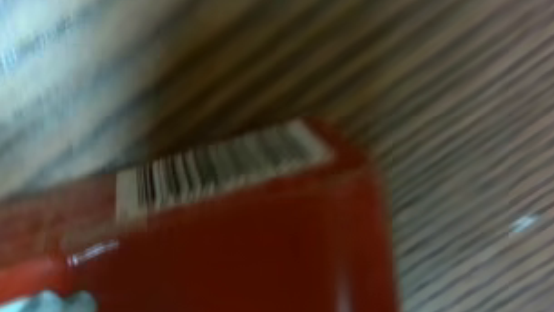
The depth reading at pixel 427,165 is 0.112 meters.
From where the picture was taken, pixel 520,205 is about 0.118 meters away.
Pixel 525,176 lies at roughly 0.117 meters from the camera.
